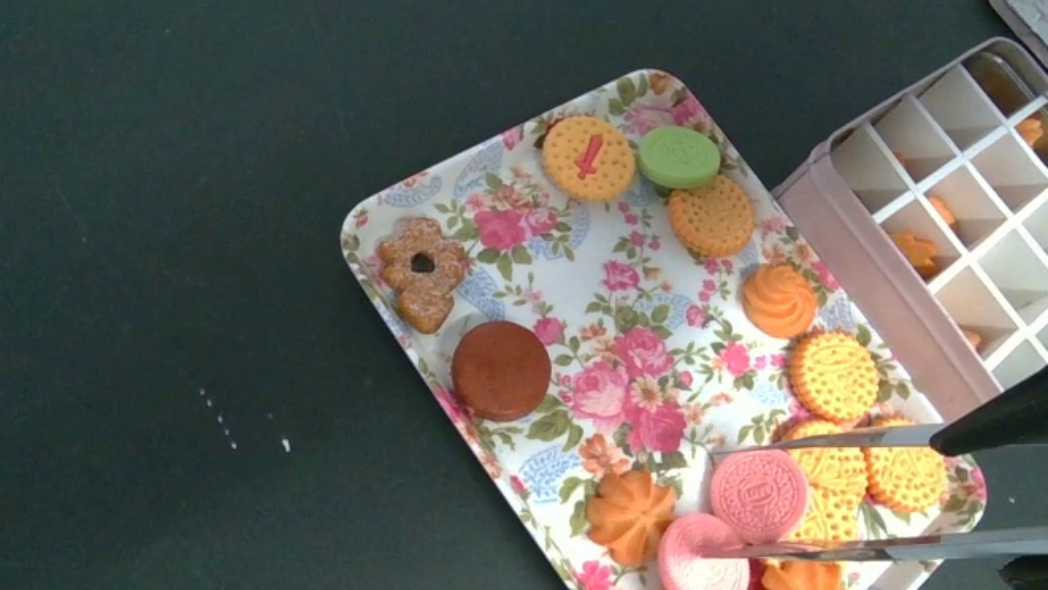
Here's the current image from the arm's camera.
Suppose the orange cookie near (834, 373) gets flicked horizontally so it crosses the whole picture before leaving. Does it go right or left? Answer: Left
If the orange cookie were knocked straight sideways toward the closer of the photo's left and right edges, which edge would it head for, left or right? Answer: Right
